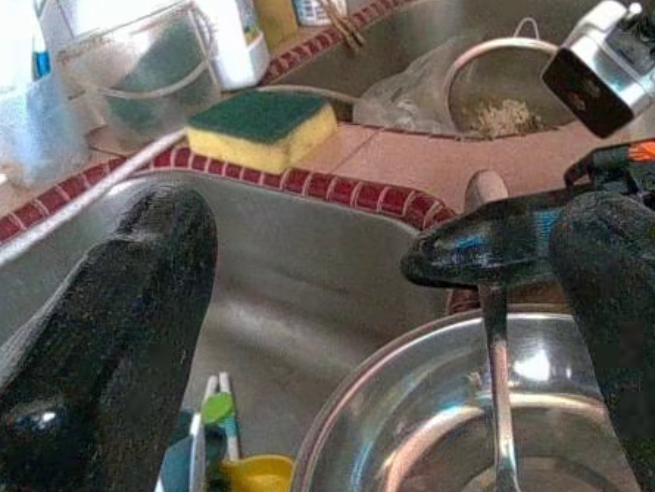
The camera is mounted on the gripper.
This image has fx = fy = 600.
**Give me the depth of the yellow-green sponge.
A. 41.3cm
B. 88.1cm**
A.

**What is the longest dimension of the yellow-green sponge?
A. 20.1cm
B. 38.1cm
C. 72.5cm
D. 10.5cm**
D.

